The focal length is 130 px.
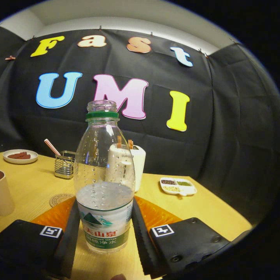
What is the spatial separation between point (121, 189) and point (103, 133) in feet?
0.19

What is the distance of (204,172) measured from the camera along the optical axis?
790 millimetres

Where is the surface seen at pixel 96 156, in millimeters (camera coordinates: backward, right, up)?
(-98, -35, -16)

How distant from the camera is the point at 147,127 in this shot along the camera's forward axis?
2.333 feet

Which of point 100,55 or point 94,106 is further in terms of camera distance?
point 100,55

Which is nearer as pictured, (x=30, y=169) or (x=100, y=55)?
(x=30, y=169)

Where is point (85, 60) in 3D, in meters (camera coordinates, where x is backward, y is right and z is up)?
(-0.644, -0.314, 0.634)

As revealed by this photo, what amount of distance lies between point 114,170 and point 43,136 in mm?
744

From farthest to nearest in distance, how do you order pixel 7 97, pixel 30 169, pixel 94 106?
1. pixel 7 97
2. pixel 30 169
3. pixel 94 106

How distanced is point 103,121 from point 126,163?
4.7cm

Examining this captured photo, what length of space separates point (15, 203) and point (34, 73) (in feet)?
3.21

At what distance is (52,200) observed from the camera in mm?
211

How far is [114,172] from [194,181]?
0.62 m

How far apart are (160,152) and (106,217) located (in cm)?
65.6

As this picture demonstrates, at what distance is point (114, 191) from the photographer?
0.10 meters

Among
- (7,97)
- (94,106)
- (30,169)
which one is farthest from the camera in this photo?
(7,97)

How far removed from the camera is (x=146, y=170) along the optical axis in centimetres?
71.8

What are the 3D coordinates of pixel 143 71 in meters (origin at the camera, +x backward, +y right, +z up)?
(-0.717, 0.056, 0.508)

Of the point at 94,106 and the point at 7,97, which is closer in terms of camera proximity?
the point at 94,106

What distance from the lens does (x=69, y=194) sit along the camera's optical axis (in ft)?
0.83

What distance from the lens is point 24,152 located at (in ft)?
1.57

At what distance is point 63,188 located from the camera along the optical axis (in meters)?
0.28

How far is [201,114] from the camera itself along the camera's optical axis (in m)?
0.80
